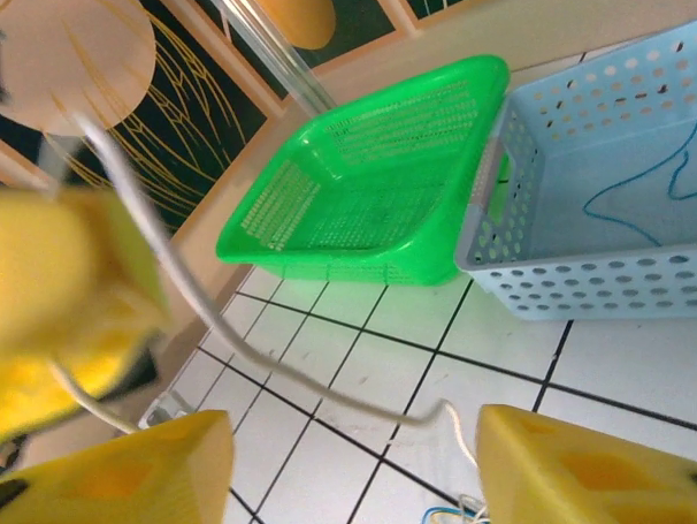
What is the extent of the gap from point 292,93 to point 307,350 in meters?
0.52

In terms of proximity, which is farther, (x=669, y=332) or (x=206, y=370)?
(x=206, y=370)

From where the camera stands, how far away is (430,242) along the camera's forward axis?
36.7cm

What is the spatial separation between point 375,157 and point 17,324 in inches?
23.84

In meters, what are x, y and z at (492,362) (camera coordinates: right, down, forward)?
(0.113, 0.079, 0.356)

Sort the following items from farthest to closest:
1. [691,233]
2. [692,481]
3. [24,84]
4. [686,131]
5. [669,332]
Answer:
[24,84], [686,131], [691,233], [669,332], [692,481]

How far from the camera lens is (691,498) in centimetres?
5.8

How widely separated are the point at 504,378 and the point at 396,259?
0.408 ft

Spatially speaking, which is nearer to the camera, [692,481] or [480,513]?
[692,481]

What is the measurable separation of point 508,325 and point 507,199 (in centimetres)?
10.5

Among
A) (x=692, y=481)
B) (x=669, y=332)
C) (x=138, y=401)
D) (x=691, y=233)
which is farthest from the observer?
(x=138, y=401)

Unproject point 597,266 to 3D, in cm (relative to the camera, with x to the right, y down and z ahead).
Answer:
(14.8, 0.3, 27.0)

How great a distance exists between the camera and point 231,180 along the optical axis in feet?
2.55

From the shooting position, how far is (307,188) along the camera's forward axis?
697mm

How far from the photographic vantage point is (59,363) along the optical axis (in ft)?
0.27

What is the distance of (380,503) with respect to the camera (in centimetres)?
34.2

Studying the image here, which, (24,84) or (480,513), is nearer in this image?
(480,513)

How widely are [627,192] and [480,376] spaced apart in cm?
19.1

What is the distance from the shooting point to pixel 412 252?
1.205 ft

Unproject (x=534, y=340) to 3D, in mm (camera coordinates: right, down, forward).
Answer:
(141, 60, 346)

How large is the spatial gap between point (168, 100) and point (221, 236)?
10.18 inches

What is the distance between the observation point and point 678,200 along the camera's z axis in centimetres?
33.7

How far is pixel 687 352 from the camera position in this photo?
0.28 meters
